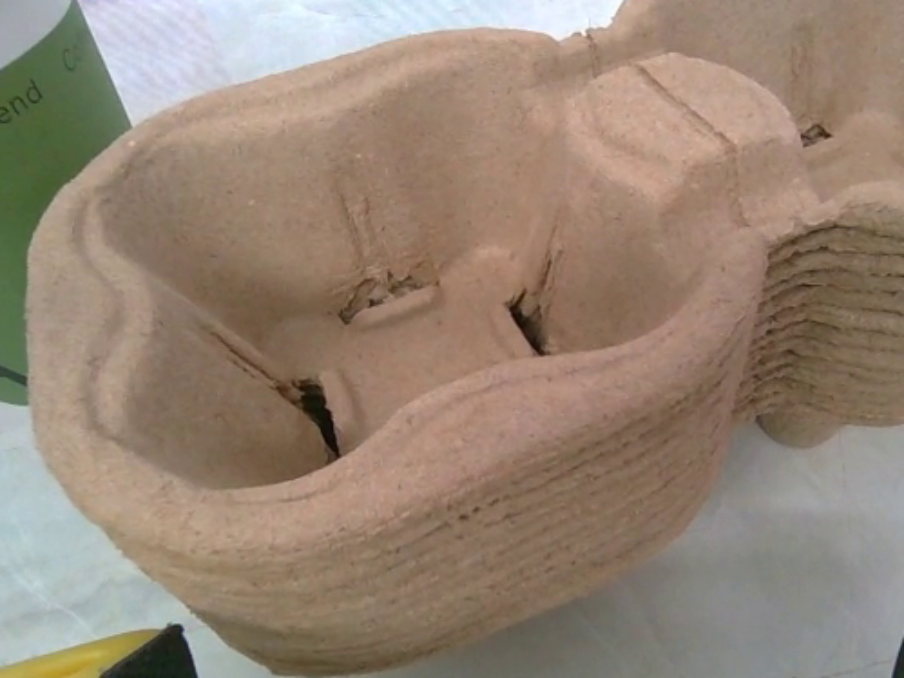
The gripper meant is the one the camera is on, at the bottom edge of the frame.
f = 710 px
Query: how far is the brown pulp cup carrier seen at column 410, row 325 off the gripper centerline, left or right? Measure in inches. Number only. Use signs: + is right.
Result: -1.1
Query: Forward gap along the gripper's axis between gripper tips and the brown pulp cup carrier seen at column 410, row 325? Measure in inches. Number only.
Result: 2.9
